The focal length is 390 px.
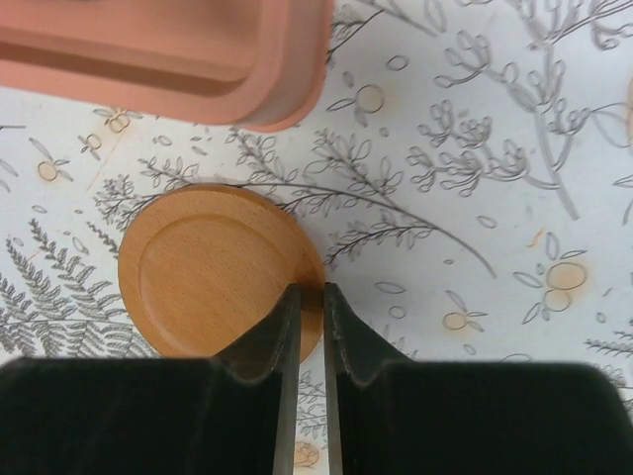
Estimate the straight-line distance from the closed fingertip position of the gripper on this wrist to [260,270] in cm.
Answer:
2.2

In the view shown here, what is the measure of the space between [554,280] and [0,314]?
0.831 ft

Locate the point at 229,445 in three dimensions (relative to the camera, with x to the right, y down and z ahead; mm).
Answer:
(-11, 26, 49)

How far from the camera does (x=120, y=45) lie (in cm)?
12.1

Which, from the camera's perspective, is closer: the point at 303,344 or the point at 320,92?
the point at 320,92

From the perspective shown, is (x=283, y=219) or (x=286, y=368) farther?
(x=283, y=219)

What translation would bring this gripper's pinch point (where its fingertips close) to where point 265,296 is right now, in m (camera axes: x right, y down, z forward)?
(-0.019, 0.003, 0.006)

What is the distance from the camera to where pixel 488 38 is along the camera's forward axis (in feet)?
0.383

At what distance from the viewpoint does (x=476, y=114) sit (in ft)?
0.409

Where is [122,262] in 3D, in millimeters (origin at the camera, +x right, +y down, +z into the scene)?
(-80, 9, 160)

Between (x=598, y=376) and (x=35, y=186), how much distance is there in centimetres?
19.8

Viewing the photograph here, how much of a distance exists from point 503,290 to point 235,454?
0.402 feet

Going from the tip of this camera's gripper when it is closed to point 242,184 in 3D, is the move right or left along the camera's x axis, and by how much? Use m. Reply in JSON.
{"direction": "left", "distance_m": 0.027}

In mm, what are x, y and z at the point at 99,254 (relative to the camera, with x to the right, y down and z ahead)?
(-96, 6, 171)

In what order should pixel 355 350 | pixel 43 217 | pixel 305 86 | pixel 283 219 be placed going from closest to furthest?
pixel 355 350
pixel 305 86
pixel 283 219
pixel 43 217

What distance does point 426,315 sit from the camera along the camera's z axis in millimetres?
153

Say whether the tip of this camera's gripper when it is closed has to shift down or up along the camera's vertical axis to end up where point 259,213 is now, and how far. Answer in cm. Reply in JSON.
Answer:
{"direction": "up", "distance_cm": 3.0}

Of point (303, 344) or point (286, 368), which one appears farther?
point (303, 344)

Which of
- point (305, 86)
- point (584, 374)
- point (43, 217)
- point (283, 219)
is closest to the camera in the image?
point (584, 374)

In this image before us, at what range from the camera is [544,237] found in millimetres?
135

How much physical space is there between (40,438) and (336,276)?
0.127 m

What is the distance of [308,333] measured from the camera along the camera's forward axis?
0.159m

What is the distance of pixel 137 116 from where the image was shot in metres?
0.145

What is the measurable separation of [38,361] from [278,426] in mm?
48

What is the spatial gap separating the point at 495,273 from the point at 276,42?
108 millimetres

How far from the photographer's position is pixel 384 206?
141 mm

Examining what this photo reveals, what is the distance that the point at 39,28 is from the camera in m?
0.124
